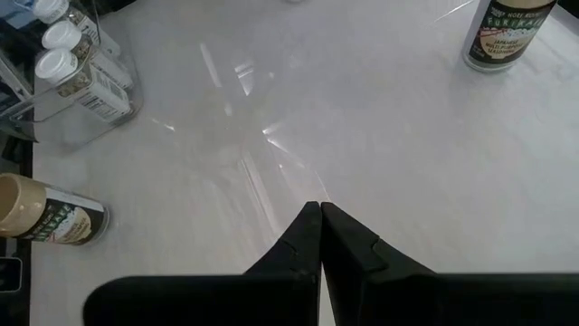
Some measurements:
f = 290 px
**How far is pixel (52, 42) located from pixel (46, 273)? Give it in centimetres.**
Best guess: 28.8 cm.

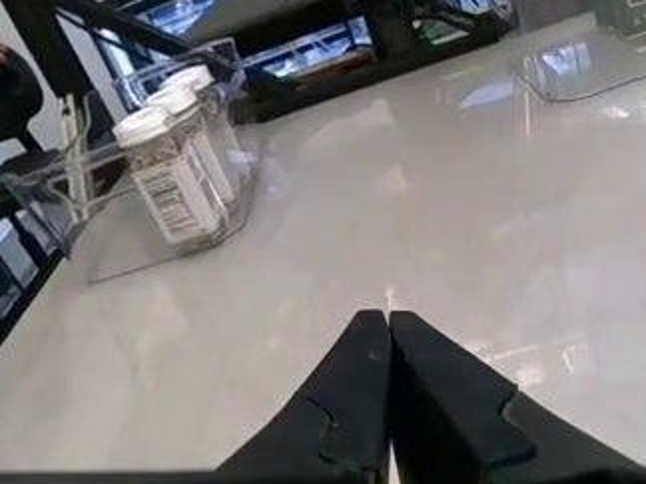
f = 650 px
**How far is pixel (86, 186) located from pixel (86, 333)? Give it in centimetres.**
Best guess: 26.4 cm.

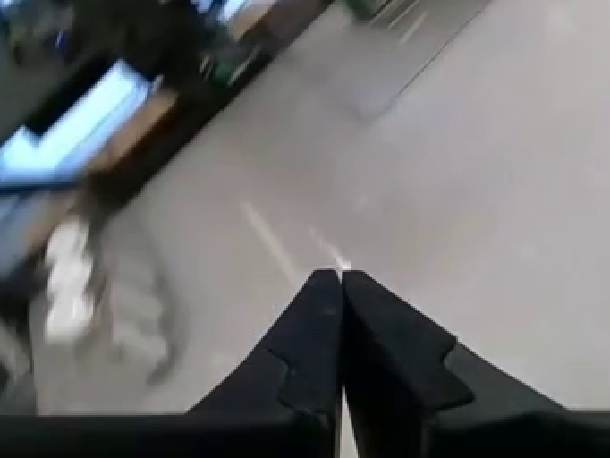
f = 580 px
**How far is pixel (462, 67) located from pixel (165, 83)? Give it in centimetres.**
Best guess: 35.1 cm.

